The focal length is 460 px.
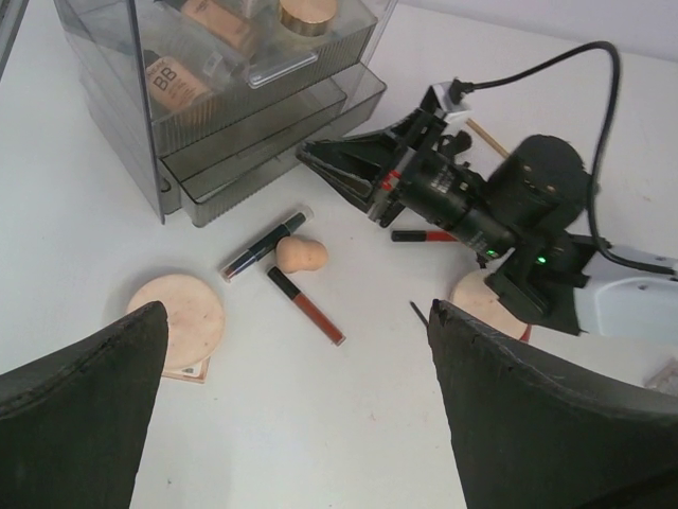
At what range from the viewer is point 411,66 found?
64.9 cm

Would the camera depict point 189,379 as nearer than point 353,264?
Yes

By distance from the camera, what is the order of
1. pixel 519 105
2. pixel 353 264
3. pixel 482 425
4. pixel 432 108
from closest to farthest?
1. pixel 482 425
2. pixel 432 108
3. pixel 353 264
4. pixel 519 105

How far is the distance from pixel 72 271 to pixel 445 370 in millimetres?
406

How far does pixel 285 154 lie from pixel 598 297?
1.031 ft

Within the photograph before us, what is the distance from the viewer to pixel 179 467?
0.387m

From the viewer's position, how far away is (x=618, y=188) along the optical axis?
0.670 metres

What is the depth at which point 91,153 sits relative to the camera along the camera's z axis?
0.469m

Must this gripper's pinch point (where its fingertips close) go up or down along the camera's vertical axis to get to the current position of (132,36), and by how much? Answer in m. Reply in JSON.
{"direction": "up", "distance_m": 0.138}

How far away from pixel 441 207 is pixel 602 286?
0.449ft

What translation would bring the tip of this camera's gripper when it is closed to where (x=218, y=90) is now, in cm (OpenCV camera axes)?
(-8.4, -15.1, 21.4)

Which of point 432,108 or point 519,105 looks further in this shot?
point 519,105

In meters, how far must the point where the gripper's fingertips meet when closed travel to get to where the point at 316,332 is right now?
0.324

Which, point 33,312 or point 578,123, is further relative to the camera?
point 578,123

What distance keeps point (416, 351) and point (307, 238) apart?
16.9 centimetres

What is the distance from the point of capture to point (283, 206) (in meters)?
0.510

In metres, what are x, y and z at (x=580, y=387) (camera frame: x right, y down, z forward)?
(0.041, 0.023, 0.081)

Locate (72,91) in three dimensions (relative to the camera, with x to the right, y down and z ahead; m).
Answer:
(-0.301, -0.184, 0.489)

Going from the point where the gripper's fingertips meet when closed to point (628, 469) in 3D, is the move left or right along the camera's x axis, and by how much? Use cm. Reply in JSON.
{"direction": "right", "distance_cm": 5.1}

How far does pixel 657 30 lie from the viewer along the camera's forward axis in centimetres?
77.3

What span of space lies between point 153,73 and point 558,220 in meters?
0.342

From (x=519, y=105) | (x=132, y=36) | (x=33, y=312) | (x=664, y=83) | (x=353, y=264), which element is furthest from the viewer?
(x=664, y=83)

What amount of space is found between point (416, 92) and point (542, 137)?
1.024 ft

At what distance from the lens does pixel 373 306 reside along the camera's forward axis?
0.495 metres

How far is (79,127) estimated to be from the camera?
1.561ft

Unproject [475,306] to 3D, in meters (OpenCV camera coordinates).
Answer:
(0.150, 0.058, 0.520)

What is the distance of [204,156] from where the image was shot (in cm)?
40.9
